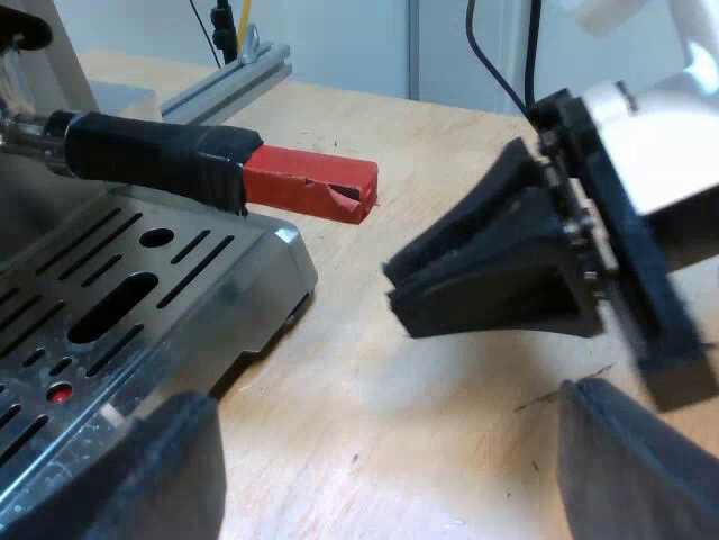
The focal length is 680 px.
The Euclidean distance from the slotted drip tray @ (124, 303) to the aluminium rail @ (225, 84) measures 34.2 centimetres.
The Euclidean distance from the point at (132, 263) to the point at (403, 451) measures 17.4 centimetres.
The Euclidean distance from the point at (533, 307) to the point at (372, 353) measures 15.5 centimetres.
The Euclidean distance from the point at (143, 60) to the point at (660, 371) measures 72.0 centimetres.
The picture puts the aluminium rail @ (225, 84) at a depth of 63.0 centimetres.
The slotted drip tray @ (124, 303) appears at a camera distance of 34.9 centimetres.
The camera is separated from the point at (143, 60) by 76.0 centimetres.
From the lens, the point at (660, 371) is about 17.7 centimetres away.
